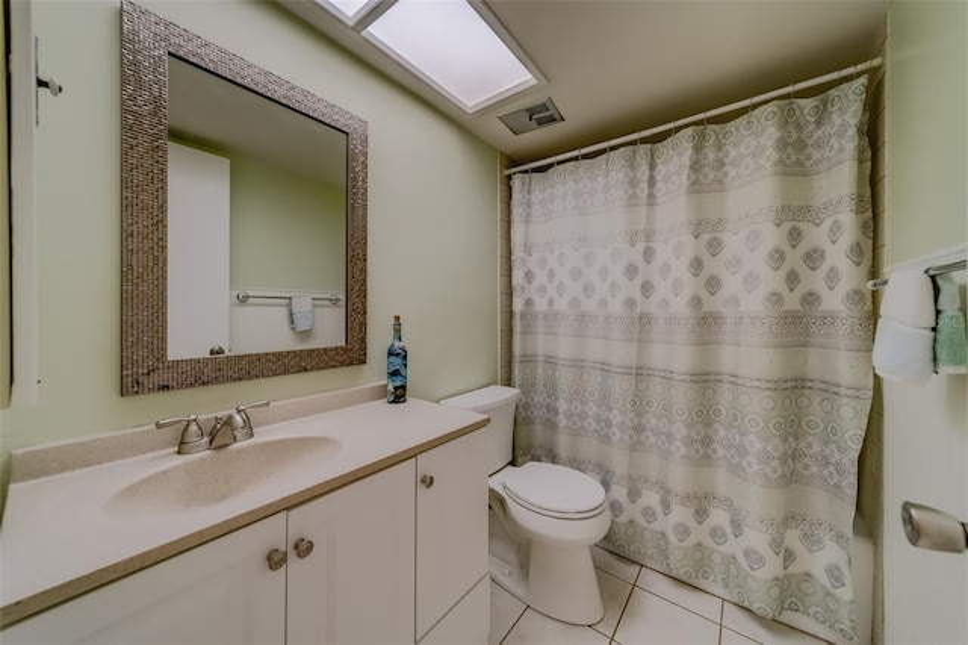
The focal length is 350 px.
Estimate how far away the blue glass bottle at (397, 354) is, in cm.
134.5
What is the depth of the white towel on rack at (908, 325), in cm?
73.0
